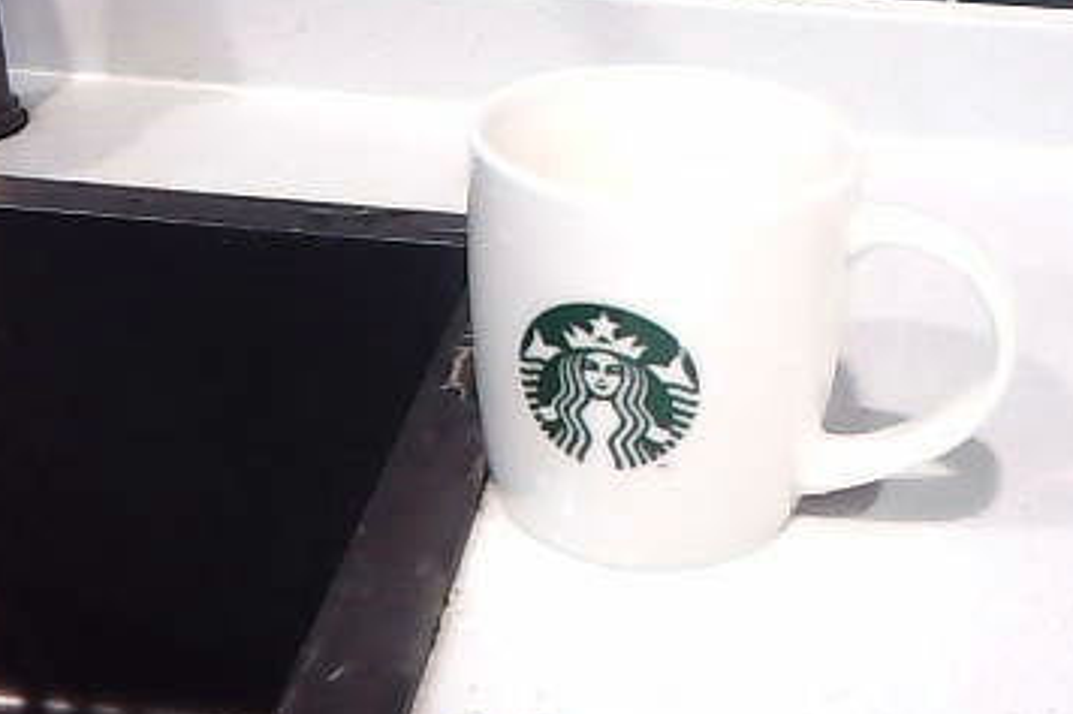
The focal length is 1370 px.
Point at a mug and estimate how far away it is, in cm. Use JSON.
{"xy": [670, 227], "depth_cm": 26.3}
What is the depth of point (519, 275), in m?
0.282
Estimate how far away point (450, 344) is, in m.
0.381
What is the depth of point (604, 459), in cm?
29.2
